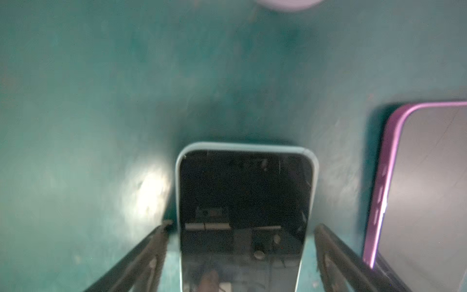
(1) Lateral offset, tool tip to the purple-edged phone seen at 429,189? (Unit: centimeters) Positive means left.
Solution: -11.3
(2) Give the lateral move that would center the gripper on the pale-blue-edged phone seen at 245,192. (Unit: centimeters) Positive means left.
Solution: -0.3
(3) how much further forward from the fingertips to the purple-edged phone seen at 429,189
(Unit: centimeters)
Solution: 1.2
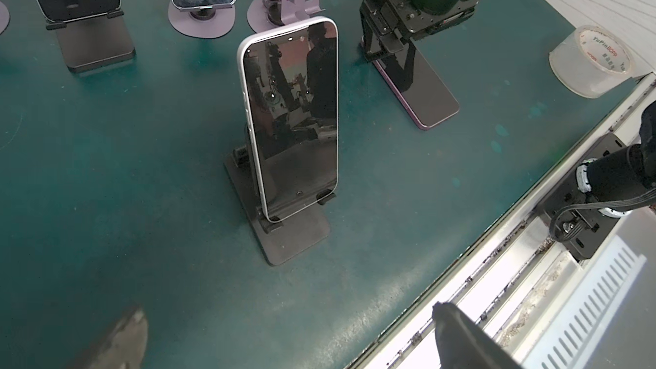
(4) Lateral offset, tool tip to the white-rimmed phone seen at 292,119? (Unit: centimeters) Use signs: + is left.
Solution: -0.6
(5) Give the lateral move that would center the gripper on the black folding stand seen at 292,236. (Unit: centimeters) Positive means left.
Solution: -0.7
(6) how much further forward from the fingertips to the white-rimmed phone seen at 292,119
(Unit: centimeters)
Solution: 15.4
